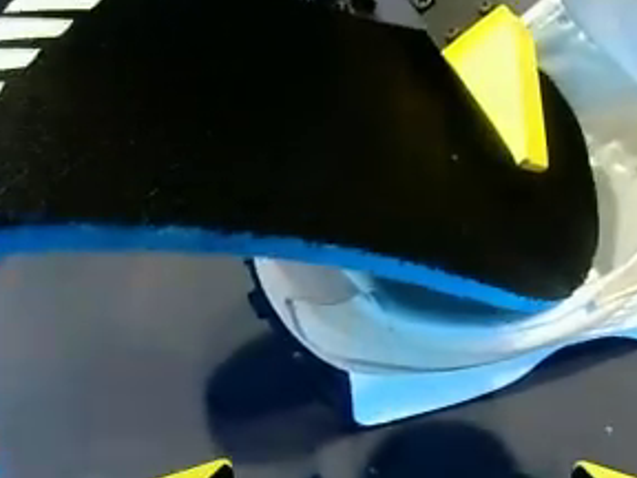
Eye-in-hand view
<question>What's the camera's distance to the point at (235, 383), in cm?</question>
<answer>21.3 centimetres.</answer>
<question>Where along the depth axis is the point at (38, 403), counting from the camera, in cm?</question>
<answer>23.8 centimetres.</answer>
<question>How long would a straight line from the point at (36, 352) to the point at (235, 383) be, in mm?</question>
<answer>147 millimetres.</answer>
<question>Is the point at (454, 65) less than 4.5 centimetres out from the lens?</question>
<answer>No.</answer>
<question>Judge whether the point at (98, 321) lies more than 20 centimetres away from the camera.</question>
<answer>Yes.</answer>
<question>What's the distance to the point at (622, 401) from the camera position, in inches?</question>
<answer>6.5 inches.</answer>
